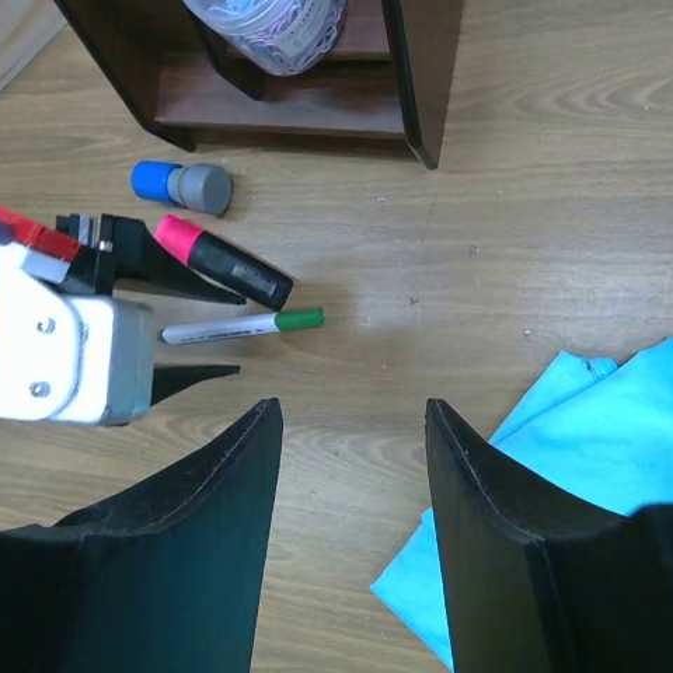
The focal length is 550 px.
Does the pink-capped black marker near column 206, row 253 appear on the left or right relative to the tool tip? left
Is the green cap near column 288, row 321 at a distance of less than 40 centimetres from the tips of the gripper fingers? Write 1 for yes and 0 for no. 1
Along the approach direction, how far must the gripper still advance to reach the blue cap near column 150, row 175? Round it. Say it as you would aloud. twenty-four centimetres
